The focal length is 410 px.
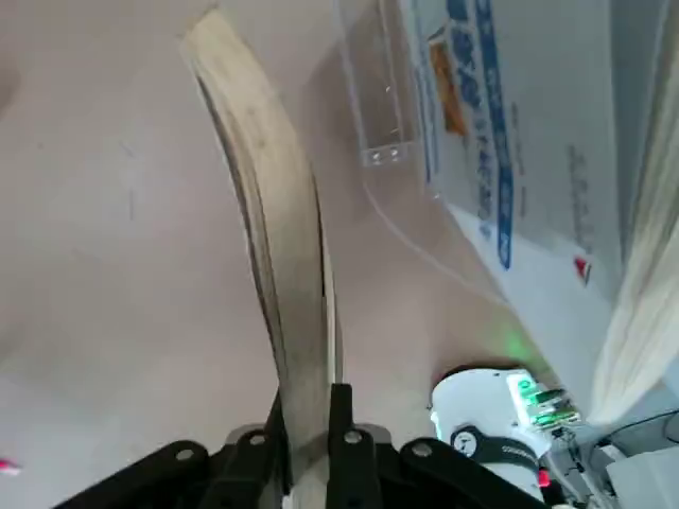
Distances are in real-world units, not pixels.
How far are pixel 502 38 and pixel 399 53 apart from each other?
242 millimetres

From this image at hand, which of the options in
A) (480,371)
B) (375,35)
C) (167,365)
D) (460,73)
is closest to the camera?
(460,73)

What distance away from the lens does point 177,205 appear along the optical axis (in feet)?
1.616

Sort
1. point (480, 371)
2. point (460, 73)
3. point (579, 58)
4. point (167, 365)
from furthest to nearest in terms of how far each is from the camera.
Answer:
point (167, 365)
point (480, 371)
point (460, 73)
point (579, 58)

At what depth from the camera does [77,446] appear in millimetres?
906

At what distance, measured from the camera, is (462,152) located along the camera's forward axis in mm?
236

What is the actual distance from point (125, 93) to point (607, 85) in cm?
43.9

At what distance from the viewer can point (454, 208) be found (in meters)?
0.286

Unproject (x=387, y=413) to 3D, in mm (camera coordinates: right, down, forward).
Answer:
(85, 283, 740)

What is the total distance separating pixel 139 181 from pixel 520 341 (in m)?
0.556

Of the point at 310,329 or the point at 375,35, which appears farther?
the point at 375,35

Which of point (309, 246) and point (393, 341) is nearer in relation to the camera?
point (309, 246)

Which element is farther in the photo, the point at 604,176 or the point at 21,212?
the point at 21,212

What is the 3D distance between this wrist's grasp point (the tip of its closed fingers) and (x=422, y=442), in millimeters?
61

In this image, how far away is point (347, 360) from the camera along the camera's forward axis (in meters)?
0.651

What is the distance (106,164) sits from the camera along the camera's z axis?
0.465 meters

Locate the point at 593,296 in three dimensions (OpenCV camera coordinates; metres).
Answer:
(0.085, 0.014, 0.138)

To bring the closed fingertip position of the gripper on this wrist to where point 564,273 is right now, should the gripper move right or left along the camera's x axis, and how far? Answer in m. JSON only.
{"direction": "right", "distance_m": 0.093}

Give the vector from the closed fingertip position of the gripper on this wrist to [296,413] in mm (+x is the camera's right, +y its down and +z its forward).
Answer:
(-5, -6, -29)

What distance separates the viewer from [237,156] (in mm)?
111

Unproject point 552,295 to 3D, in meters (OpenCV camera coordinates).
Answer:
(0.087, 0.016, 0.168)

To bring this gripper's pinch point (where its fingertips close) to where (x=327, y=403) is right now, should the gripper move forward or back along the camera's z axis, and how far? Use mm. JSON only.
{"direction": "back", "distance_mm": 24}

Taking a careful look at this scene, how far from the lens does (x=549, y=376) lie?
0.645m

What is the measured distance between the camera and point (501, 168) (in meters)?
0.186

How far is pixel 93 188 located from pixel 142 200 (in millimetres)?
58

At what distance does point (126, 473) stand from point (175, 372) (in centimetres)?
66.7

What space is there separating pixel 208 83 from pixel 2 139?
1.623 ft
